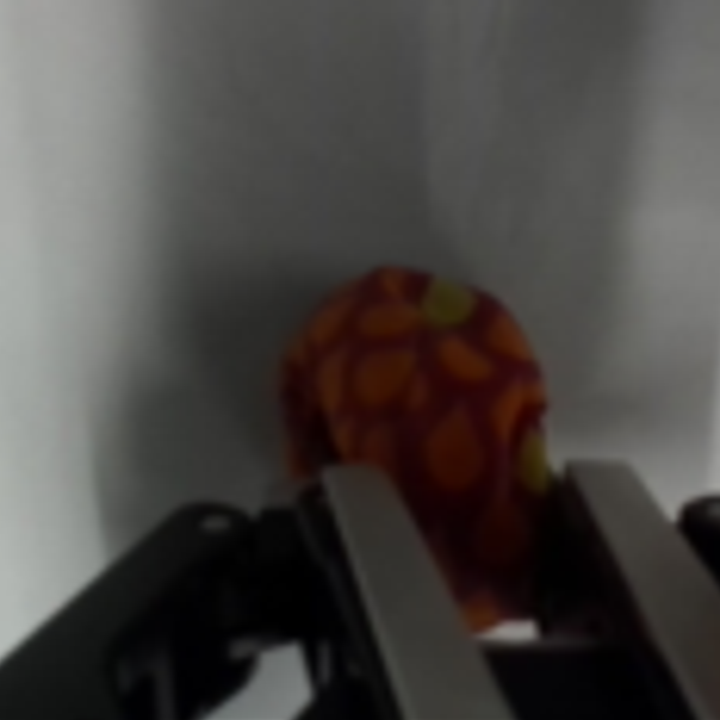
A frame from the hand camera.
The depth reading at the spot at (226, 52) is 15.1 centimetres.
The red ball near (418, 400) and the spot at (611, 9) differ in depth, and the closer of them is the red ball near (418, 400).
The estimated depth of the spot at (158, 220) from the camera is 15.7 centimetres.
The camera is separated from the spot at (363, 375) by 12.9 centimetres.
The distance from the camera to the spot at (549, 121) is 16.3 centimetres.
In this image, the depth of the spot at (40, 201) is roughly 15.3 centimetres.
